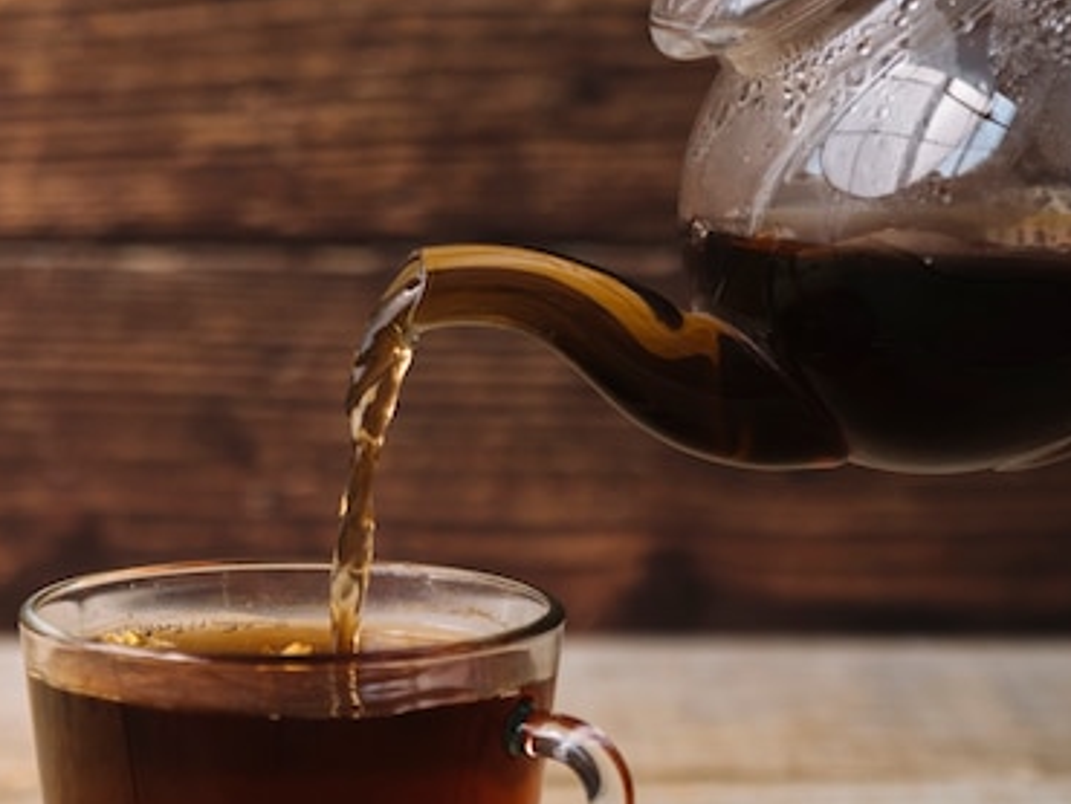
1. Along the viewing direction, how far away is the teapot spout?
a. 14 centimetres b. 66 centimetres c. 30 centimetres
b.
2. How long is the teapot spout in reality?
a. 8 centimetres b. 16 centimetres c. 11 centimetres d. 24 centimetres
a.
